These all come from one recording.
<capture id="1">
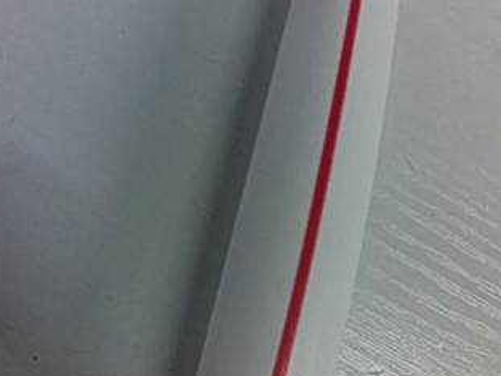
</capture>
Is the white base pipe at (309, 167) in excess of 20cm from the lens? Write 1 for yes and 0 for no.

0

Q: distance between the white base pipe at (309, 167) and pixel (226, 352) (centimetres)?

3.8cm

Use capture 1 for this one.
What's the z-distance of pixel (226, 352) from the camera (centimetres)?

9.5cm

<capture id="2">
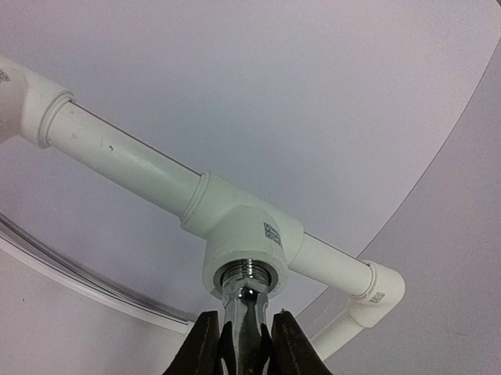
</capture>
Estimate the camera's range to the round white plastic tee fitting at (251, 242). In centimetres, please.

11.2cm

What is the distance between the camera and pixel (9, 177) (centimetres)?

39.0cm

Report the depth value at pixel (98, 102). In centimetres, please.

35.2cm

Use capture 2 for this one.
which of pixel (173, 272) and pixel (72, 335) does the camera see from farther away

pixel (173, 272)

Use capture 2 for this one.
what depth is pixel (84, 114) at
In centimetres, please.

11.7cm

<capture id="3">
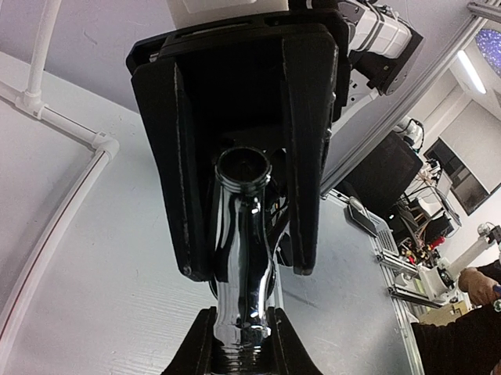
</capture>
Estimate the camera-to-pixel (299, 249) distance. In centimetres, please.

7.2cm

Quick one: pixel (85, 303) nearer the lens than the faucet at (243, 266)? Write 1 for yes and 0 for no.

0

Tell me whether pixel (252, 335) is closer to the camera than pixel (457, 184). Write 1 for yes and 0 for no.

1

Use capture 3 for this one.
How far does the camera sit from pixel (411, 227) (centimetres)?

193.5cm

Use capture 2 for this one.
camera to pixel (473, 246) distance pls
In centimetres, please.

26.5cm

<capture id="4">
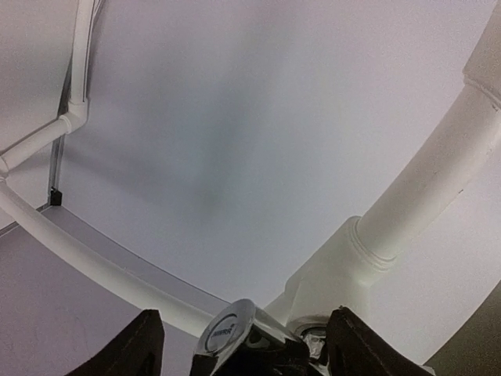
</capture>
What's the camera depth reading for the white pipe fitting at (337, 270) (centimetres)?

11.5cm

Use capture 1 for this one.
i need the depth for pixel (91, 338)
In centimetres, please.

10.0cm

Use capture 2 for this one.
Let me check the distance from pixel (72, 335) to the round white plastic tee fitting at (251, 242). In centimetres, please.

42.1cm

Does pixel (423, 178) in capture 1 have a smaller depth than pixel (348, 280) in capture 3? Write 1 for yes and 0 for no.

1

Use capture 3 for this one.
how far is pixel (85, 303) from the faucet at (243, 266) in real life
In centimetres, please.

29.5cm

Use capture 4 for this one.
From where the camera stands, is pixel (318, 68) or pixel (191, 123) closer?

pixel (318, 68)

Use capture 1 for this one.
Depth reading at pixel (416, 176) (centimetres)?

11.4cm

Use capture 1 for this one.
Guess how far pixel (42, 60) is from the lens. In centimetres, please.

11.1cm

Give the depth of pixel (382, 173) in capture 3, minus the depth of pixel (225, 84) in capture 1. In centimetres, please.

139.8cm

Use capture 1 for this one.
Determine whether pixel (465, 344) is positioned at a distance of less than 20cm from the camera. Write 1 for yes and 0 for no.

1

